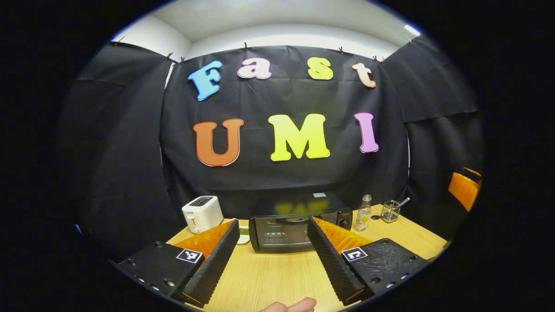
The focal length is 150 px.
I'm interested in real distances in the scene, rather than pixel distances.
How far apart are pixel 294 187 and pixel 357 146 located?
48.7 centimetres

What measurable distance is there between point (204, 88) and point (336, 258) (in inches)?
41.76

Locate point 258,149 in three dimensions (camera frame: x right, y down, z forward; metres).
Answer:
(-0.108, -0.040, 0.797)

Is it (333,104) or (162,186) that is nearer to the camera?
(162,186)

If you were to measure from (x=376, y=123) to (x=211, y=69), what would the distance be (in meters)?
1.25

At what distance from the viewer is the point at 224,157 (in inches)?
30.38

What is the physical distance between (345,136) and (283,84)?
1.750ft

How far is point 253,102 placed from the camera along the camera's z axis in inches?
31.90

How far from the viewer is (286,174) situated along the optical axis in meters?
0.79

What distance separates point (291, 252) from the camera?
1.350ft

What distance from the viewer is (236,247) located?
44.4 centimetres

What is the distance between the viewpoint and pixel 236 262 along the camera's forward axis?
0.35 meters

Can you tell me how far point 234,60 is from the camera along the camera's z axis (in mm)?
791

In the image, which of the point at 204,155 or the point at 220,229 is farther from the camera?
the point at 204,155

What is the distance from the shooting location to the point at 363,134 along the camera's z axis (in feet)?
2.65

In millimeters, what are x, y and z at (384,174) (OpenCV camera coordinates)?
(768, 140, 814)

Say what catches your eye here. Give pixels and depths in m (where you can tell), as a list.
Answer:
- oven [298,221]: 0.378 m
- table [267,278]
